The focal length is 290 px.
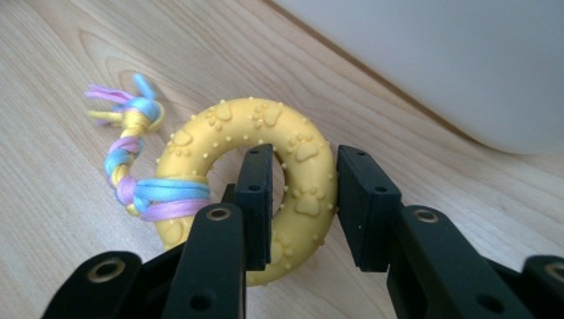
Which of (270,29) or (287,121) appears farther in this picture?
(270,29)

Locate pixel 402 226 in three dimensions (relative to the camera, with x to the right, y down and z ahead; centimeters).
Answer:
(2.9, 1.6, 7.0)

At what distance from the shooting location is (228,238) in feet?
0.207

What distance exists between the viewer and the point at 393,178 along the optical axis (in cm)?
14.3

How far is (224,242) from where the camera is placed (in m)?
0.062

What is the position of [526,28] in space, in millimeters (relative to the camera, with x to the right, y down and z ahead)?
(70, -38, 83)

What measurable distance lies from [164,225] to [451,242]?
8.3 centimetres

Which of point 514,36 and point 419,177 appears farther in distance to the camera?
point 419,177

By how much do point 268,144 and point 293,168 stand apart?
14mm

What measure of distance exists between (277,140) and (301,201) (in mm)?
23

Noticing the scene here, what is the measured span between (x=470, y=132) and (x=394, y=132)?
33 mm

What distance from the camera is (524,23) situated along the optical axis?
0.082m

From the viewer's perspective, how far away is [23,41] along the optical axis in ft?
0.598

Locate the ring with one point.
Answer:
[266, 120]

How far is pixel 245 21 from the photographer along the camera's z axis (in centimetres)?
17.8

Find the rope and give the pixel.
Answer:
(124, 168)

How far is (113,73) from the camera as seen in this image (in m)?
0.171

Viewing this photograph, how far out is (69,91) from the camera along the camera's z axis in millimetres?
169

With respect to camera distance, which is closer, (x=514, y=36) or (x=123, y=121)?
(x=514, y=36)
